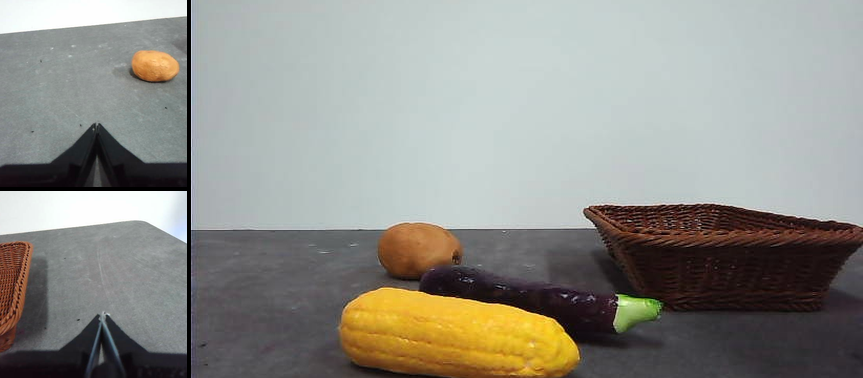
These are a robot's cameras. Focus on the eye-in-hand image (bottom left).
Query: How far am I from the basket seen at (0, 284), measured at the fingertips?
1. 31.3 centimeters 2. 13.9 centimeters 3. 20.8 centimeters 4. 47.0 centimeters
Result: 1
